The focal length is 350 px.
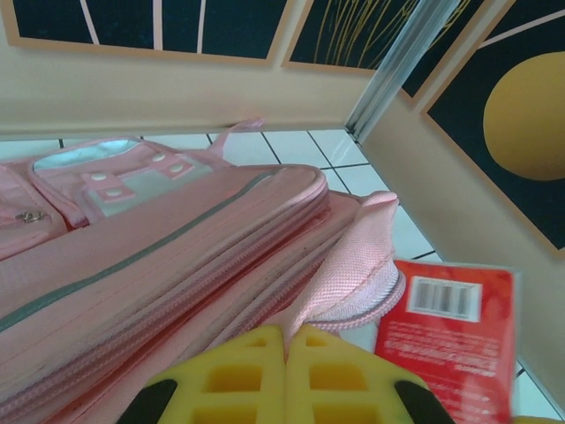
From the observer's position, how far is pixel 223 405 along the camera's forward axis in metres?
0.059

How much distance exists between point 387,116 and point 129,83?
491mm

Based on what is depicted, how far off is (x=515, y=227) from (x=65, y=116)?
675 mm

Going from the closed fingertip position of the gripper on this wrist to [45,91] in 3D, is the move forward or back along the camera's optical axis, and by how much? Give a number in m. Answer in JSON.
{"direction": "forward", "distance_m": 0.325}

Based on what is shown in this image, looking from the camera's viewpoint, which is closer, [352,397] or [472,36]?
[352,397]

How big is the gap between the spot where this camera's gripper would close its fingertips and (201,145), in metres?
0.473

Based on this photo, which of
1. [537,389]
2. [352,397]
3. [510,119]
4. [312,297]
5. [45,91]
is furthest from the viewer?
[510,119]

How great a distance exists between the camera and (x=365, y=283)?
3.97 inches

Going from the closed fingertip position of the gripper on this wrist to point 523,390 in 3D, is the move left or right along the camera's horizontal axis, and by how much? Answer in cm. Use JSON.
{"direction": "right", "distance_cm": 32.3}

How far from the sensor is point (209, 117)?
1.875ft

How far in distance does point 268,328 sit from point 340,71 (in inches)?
24.37

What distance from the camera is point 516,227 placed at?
1.789 ft

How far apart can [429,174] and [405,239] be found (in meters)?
0.164

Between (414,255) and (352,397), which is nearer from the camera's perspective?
(352,397)

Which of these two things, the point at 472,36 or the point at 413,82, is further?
the point at 413,82

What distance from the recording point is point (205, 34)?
1.496 feet

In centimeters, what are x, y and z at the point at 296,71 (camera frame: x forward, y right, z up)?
(58.0, 2.6, 23.6)

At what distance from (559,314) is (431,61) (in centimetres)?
45.8

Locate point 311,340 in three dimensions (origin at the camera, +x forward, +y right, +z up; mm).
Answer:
(81, 7, -29)

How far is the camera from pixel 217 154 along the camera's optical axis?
1.713 ft

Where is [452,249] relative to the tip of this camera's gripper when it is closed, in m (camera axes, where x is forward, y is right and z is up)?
(0.539, 0.311, -0.030)

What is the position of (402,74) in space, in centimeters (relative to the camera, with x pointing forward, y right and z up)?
(65.6, 22.9, 26.4)

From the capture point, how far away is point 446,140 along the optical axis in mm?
619

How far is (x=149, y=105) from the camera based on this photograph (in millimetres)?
501

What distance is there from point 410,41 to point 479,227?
1.138 feet

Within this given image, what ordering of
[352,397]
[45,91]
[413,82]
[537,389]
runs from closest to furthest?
[352,397] < [45,91] < [537,389] < [413,82]

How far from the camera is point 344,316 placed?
0.095 meters
